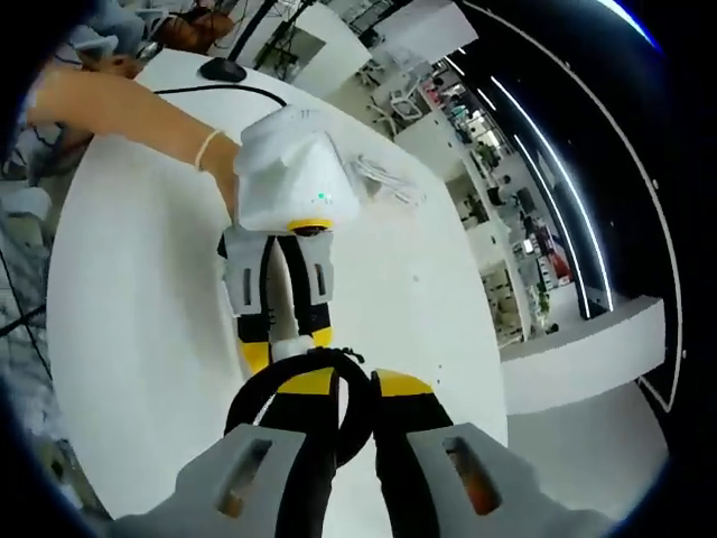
Prompt: At what distance from the camera does point column 196, row 417 appear in inches? Return JSON.
Response: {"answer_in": 6.0}

Prompt: At what distance from the camera does point column 225, row 130 appear in inches? Return JSON.
Response: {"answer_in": 11.0}

Prompt: At what distance from the camera does the power strip at pixel column 294, row 346 appear in inches? Return JSON.
Response: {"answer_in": 6.9}

Prompt: At what distance from the camera does point column 456, row 193 appear in inches? Return JSON.
Response: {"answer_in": 119.1}

Prompt: At what distance from the camera does point column 318, row 181 appear in inches? Return JSON.
Response: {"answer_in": 4.8}

Prompt: At what distance from the camera does point column 485, row 196 appear in inches? Return JSON.
Response: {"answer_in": 95.0}

